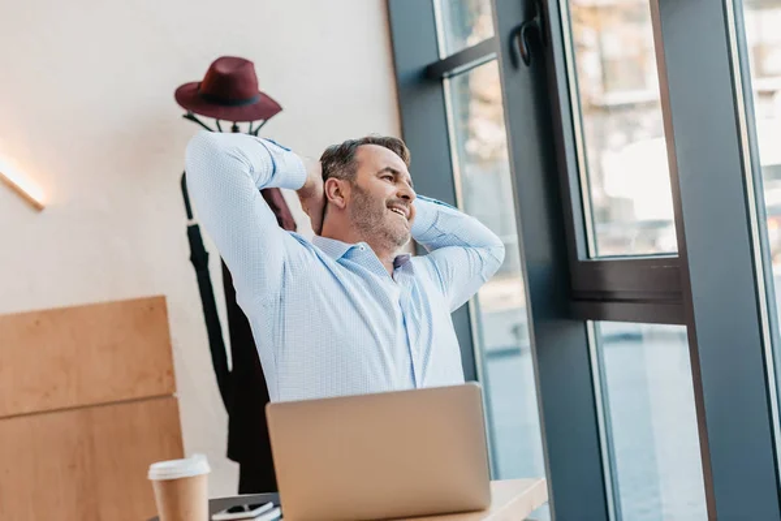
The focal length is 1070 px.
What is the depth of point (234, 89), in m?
3.68
